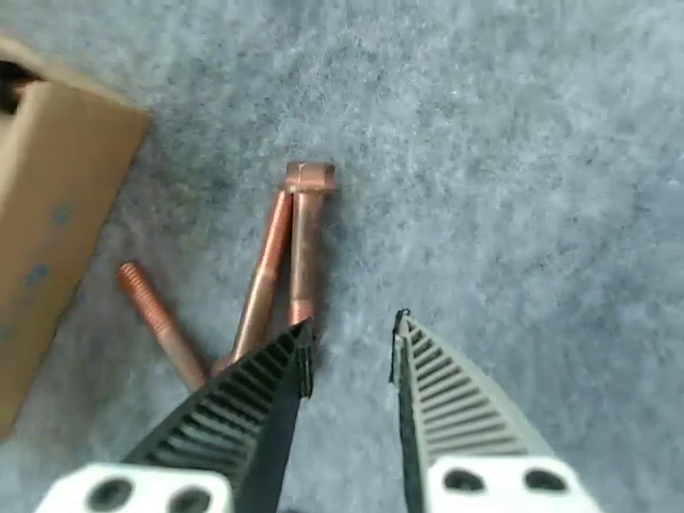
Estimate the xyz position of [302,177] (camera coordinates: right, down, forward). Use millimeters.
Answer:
(-12, -25, 149)

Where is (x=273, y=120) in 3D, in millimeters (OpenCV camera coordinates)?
(-23, -46, 163)

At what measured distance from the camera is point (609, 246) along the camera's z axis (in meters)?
0.15

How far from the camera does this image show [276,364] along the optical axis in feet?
0.36

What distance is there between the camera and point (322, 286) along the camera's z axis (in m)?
0.17

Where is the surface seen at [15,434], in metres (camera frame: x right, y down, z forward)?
(-0.134, 0.072, 0.197)

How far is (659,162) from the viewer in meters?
0.14

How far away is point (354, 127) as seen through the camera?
15.8 centimetres

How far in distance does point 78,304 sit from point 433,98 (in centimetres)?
14.9

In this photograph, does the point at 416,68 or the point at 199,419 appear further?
the point at 416,68

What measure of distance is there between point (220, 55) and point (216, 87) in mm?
11

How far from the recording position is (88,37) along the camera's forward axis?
6.71 inches

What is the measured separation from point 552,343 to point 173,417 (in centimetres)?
11.9

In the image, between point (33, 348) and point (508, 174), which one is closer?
point (508, 174)

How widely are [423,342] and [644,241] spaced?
85 millimetres

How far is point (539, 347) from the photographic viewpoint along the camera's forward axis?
0.517 ft

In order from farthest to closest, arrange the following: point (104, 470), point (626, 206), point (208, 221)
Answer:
1. point (208, 221)
2. point (626, 206)
3. point (104, 470)

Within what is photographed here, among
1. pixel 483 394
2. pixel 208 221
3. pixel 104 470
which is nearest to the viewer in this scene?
pixel 104 470

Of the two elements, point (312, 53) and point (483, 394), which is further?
point (312, 53)

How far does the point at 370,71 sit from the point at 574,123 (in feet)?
0.21

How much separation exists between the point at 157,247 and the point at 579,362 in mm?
150

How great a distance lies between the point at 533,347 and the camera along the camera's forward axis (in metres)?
0.16

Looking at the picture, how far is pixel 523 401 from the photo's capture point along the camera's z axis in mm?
161
